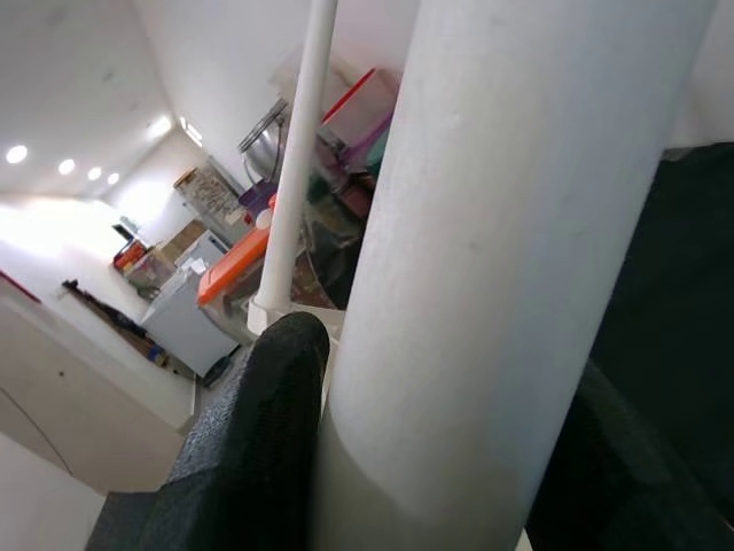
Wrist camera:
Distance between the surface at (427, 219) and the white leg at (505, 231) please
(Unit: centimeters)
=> Best guess: 1.0 centimeters.
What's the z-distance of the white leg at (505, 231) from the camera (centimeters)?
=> The camera is 5.7 centimeters from the white leg at (505, 231).
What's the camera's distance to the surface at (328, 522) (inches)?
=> The depth is 2.7 inches.
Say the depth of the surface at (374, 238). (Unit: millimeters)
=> 67 millimeters.
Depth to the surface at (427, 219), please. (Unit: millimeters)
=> About 60 millimeters from the camera.
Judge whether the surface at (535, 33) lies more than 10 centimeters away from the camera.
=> Nope.
